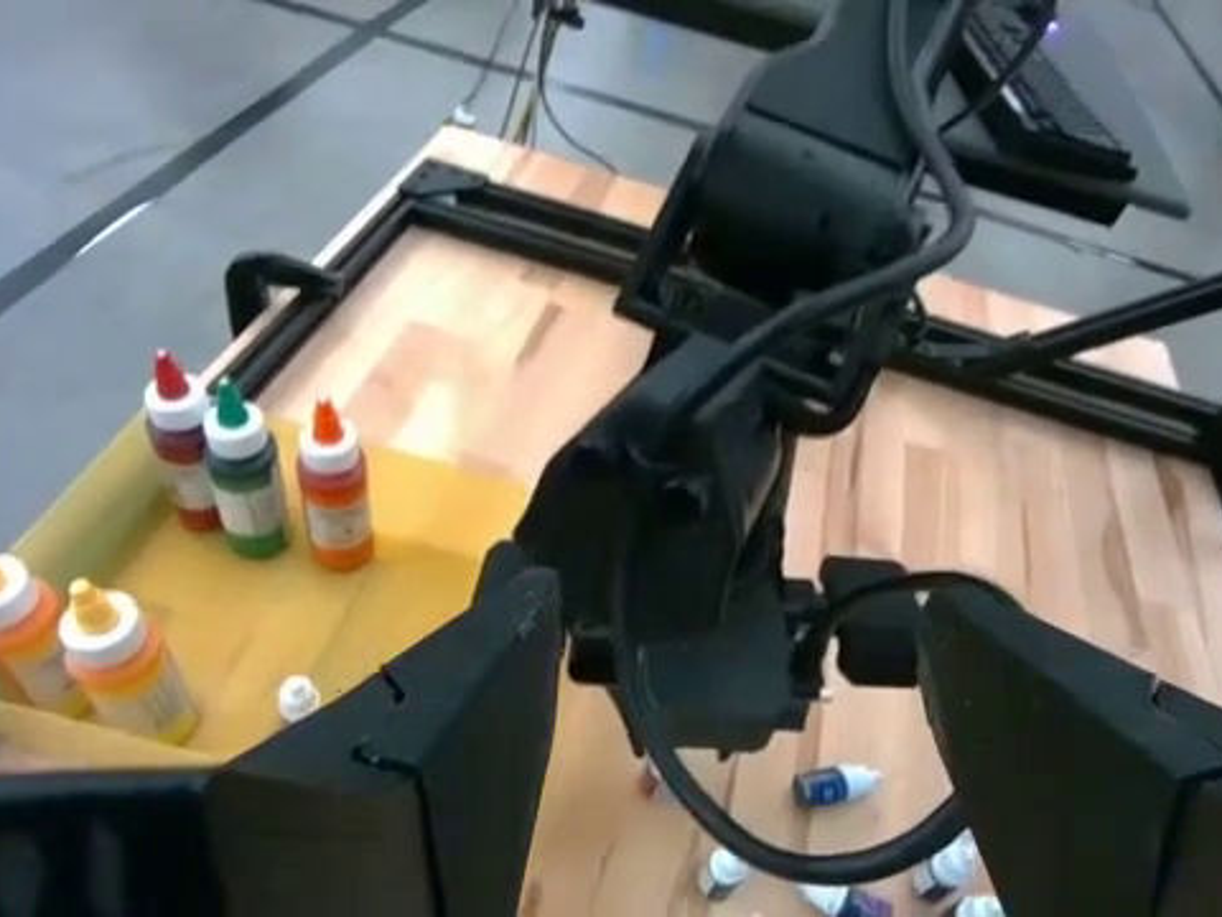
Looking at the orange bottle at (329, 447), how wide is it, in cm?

3.1 cm

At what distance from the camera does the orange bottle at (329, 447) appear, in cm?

41.1 cm

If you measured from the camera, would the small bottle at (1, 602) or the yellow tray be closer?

the small bottle

